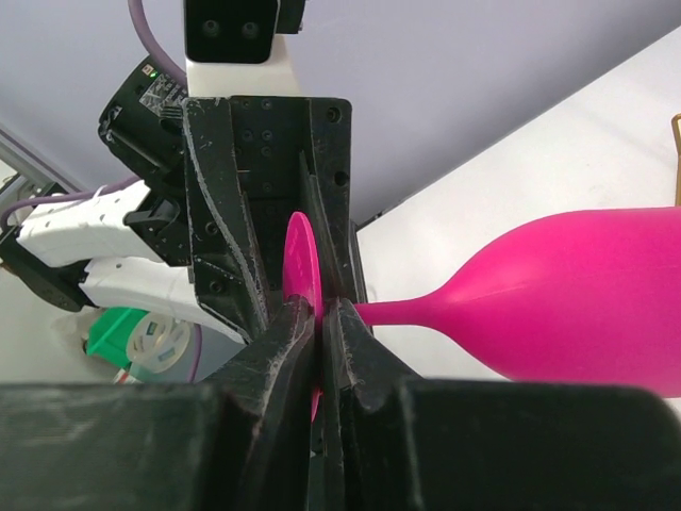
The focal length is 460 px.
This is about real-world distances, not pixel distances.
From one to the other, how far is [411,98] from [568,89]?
0.736 feet

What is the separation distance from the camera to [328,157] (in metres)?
0.215

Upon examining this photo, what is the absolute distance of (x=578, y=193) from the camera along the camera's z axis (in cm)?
49.6

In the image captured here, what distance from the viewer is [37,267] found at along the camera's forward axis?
1.524 feet

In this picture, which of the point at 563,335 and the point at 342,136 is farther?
the point at 342,136

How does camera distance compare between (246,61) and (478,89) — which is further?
(478,89)

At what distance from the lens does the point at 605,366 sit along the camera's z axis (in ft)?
0.498

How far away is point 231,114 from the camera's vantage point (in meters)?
0.208

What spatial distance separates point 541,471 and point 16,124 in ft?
2.557

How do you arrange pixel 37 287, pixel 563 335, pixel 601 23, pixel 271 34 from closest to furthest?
pixel 563 335, pixel 271 34, pixel 37 287, pixel 601 23

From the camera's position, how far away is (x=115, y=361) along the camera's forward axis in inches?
34.91

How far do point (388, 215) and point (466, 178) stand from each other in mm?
125

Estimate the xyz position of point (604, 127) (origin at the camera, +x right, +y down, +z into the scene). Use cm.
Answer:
(30.4, -14.8, 53.3)

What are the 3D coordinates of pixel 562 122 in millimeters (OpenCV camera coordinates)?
(279, -167, 583)

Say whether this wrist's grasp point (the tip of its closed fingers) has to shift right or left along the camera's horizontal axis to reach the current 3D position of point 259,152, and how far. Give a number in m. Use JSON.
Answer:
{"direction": "left", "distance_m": 0.031}

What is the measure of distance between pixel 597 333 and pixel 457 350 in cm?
32.4

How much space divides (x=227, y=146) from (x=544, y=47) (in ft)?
1.887

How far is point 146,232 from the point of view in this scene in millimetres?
358

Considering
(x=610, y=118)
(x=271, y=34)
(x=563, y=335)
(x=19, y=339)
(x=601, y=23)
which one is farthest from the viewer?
(x=19, y=339)

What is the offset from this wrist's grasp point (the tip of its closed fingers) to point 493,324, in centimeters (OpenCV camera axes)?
(5.8, 0.5, 0.6)

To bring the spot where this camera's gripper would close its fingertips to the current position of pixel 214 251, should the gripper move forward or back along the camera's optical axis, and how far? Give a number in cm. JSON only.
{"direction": "forward", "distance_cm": 7.0}

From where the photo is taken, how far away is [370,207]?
75.4 centimetres

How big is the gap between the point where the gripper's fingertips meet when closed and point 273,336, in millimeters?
43

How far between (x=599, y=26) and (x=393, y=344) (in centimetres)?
49.6

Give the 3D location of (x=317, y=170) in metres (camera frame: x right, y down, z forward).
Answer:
(-0.011, -0.039, 0.210)

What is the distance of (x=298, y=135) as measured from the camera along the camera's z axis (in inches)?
8.61

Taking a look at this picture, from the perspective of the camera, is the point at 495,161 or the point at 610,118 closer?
the point at 610,118
